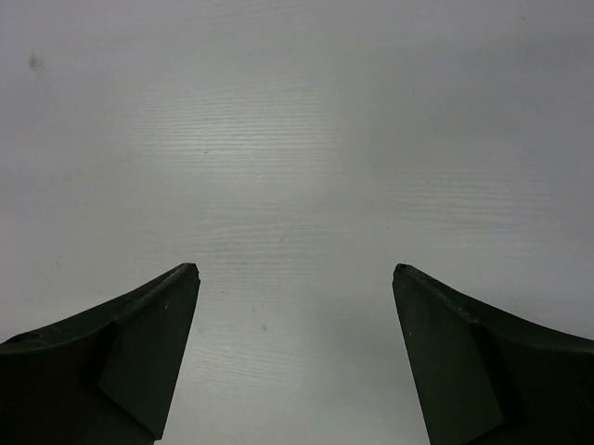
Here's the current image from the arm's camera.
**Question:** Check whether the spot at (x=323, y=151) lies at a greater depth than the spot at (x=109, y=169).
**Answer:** No

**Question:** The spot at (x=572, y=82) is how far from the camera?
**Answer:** 22.4 cm

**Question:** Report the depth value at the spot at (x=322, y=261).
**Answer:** 26.2 cm

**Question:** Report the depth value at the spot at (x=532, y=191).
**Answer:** 23.0 cm

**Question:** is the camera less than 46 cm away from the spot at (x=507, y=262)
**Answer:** Yes

